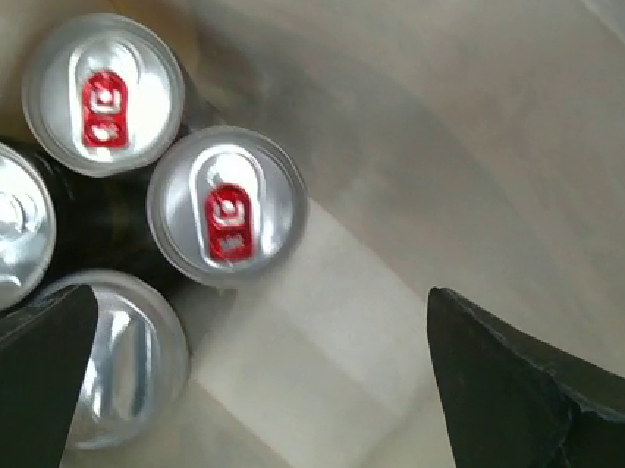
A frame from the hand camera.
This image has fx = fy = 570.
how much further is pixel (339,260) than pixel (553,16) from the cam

8.7 inches.

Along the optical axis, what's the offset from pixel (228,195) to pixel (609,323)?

-1.1 inches.

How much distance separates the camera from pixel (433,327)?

5.6 inches.

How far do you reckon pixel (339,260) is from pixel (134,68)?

6.8 inches.

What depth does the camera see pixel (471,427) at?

4.6 inches.

